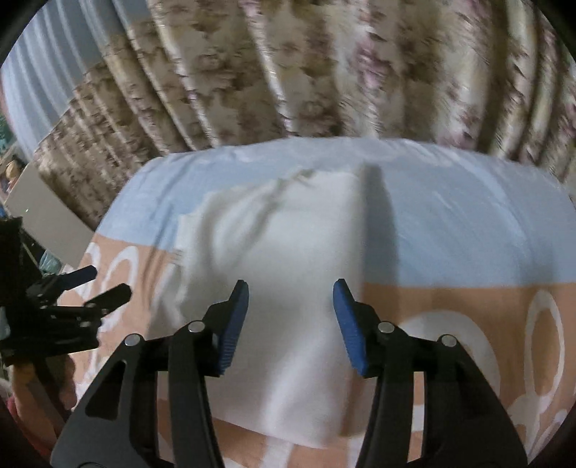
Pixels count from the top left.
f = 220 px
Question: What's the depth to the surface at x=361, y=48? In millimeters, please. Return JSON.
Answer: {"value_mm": 290}

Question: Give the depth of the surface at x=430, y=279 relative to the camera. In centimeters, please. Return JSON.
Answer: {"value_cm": 18.7}

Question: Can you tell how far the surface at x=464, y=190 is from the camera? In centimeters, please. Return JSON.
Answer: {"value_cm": 22.9}

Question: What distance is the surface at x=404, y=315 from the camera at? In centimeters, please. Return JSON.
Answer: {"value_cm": 17.6}

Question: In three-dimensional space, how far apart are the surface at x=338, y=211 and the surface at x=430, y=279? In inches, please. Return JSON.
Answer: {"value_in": 4.7}

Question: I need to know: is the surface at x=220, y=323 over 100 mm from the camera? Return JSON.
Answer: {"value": false}

